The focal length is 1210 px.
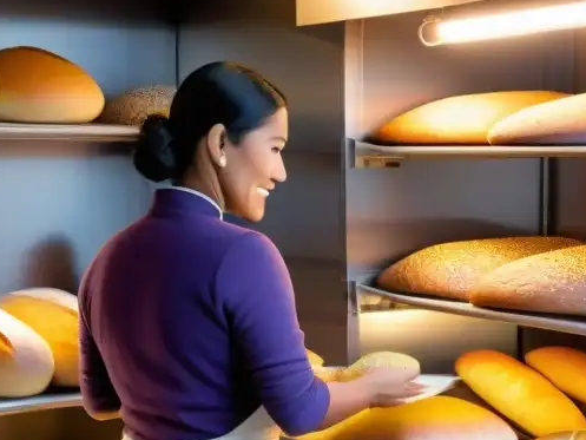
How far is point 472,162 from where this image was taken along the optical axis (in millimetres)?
2449

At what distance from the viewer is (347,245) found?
7.53 feet

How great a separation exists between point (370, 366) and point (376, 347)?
9.0 inches

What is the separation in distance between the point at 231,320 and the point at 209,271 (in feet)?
0.25

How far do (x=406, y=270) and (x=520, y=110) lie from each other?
0.36 metres

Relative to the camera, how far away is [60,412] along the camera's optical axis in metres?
2.63

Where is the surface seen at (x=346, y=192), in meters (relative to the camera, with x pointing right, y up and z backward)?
(0.10, 0.05, -2.29)

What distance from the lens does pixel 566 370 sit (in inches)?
90.5

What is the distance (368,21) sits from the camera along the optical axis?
2271 mm

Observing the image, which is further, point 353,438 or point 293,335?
point 353,438

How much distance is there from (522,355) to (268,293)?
1.03 metres

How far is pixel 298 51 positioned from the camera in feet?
7.84

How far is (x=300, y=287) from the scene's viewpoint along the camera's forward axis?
8.01 ft

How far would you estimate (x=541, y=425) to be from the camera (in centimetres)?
220

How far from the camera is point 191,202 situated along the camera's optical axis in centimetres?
181

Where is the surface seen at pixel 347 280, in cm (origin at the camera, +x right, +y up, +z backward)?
(10, -11, -230)

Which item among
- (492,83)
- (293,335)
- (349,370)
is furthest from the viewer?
(492,83)

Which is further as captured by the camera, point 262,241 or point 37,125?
point 37,125

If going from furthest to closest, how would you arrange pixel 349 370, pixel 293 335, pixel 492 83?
pixel 492 83 → pixel 349 370 → pixel 293 335

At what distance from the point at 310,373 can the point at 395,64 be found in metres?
0.78

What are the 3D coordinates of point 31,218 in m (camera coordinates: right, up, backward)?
(-0.56, 0.00, -2.59)

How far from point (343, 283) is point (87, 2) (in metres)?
0.87

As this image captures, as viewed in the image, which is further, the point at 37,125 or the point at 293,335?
the point at 37,125
